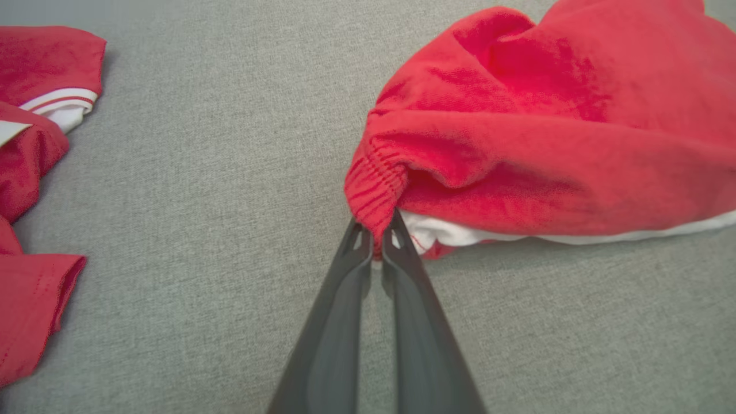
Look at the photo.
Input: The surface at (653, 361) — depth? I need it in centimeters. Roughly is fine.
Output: 12
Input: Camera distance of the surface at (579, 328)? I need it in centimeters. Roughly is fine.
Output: 13
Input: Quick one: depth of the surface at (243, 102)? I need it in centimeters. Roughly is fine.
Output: 18
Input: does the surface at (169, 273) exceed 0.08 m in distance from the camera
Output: Yes.
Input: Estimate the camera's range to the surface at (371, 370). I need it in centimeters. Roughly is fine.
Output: 12
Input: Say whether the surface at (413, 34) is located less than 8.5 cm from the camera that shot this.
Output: No.
